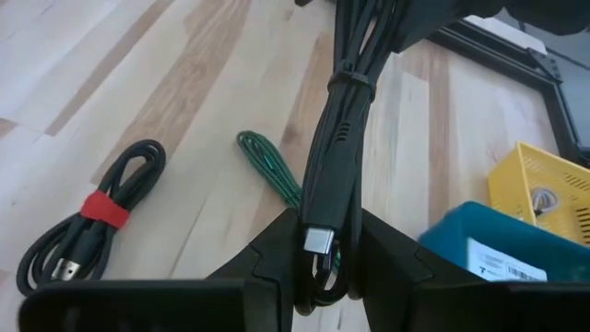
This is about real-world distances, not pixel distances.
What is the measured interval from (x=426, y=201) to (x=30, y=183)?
360 millimetres

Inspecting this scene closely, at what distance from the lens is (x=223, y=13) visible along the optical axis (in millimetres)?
375

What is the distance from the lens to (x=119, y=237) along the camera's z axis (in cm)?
22.4

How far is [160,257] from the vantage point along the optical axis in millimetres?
226

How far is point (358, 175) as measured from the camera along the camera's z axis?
3.89 inches

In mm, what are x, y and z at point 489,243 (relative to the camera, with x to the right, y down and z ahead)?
(185, 72, 282)

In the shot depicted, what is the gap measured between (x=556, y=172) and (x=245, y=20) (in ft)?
1.389

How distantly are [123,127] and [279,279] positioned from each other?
262mm

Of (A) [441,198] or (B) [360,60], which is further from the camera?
(A) [441,198]

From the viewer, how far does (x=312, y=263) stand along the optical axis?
8.9cm

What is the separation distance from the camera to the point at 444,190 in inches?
13.54

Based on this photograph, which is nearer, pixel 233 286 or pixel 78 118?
pixel 233 286

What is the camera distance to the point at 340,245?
0.301ft

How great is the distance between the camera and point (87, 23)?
307mm

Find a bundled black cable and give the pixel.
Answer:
(343, 129)

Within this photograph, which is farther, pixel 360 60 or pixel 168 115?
pixel 168 115

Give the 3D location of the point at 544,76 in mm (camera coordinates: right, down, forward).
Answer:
(428, -159, 510)

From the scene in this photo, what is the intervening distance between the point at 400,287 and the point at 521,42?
0.705 m
